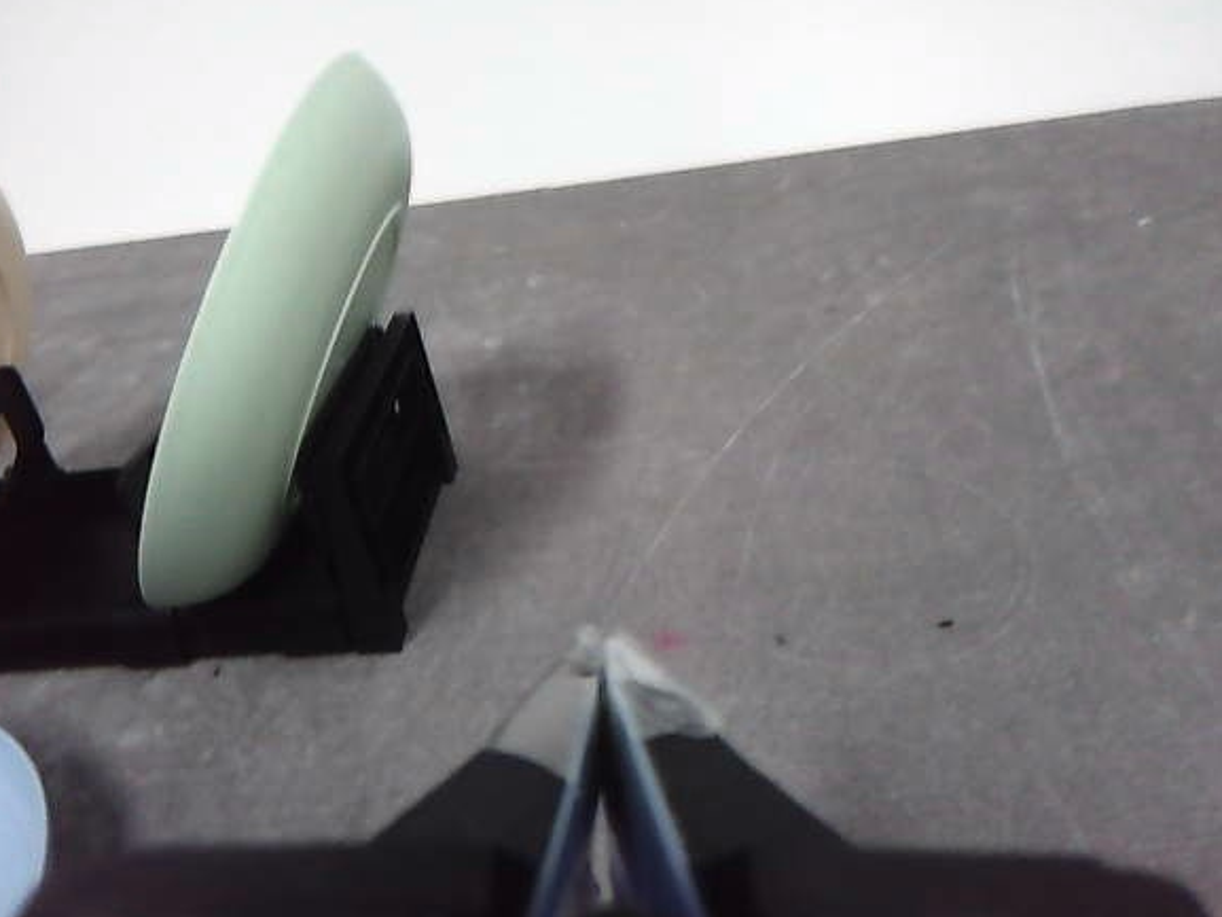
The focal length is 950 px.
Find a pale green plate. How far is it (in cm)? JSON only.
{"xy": [293, 299], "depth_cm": 25.2}
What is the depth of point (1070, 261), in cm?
51.4
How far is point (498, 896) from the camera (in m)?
0.061
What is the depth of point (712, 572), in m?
0.345
